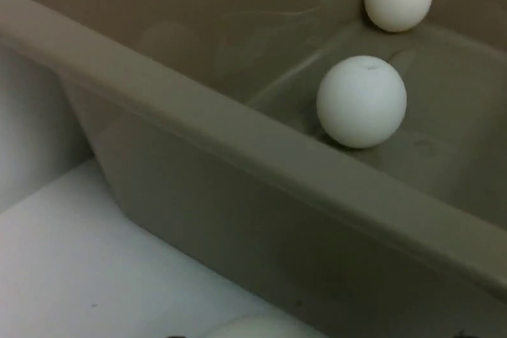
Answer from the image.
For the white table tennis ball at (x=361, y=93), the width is 4.1 cm.
